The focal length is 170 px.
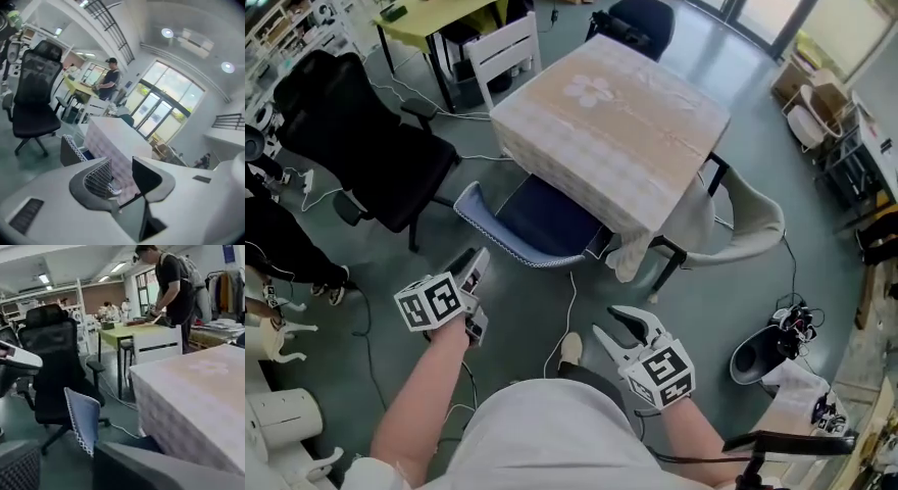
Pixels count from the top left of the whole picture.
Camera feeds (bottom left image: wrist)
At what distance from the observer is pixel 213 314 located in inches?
145.17

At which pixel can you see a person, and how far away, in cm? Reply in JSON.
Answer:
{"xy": [167, 284], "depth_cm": 176.2}

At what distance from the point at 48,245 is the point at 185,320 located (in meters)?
2.89

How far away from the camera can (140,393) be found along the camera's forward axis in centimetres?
78.2

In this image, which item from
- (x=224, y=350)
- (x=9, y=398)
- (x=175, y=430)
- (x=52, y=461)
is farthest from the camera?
(x=9, y=398)

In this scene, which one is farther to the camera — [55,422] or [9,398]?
[9,398]

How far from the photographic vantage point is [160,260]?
1.74m

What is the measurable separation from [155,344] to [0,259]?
11.392ft

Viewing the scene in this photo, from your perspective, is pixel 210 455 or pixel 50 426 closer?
pixel 210 455

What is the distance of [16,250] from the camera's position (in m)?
2.46

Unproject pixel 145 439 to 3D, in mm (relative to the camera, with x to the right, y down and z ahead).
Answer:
(119, 331, 785)

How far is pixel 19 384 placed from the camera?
104.0 centimetres

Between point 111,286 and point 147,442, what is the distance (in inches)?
226.96

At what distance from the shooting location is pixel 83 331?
393.9 centimetres

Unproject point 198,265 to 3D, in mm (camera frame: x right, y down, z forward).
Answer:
(2134, -2593, 4128)

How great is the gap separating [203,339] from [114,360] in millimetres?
1737

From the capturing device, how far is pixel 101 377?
2.61 meters

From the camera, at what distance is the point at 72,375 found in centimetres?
143.8
